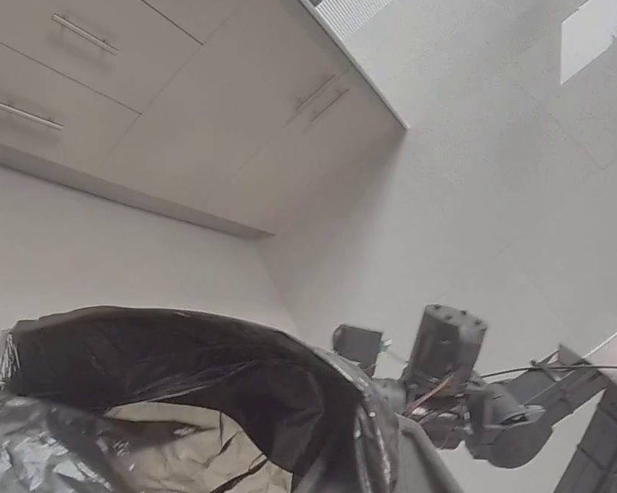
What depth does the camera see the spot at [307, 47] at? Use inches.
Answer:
About 35.9 in
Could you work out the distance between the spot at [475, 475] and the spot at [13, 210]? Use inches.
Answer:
About 57.4 in
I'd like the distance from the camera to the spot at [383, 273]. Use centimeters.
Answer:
About 133.2 cm
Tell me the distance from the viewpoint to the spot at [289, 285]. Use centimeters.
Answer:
About 154.9 cm
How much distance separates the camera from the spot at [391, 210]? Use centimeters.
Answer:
About 135.1 cm
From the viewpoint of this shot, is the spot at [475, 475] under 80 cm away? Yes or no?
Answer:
No
